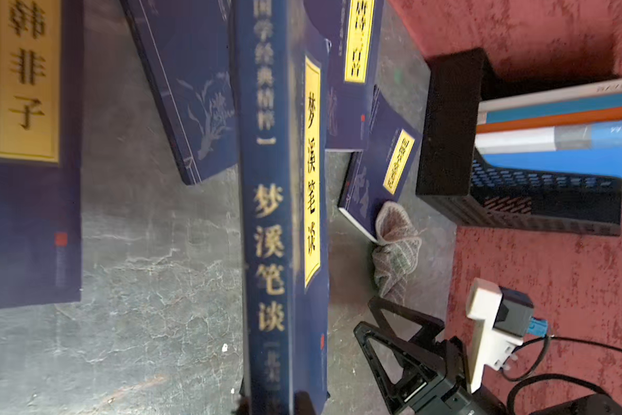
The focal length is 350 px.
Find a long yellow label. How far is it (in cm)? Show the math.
Position in the image: (404, 145)
Edges: (388, 190), (408, 133)
Size in the image = sqrt((408 - 388)^2 + (190 - 133)^2) = 60 px
Actual size: about 9.4 cm
Distance = focal length * actual size / size in the image = 350 * 9.4 / 60 = 54.8 cm
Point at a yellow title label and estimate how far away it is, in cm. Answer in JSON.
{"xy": [26, 18], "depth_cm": 18.3}
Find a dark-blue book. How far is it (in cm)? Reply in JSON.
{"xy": [379, 165], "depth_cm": 52.8}
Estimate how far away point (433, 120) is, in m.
0.658
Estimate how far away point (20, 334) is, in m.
0.218
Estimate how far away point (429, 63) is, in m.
0.689
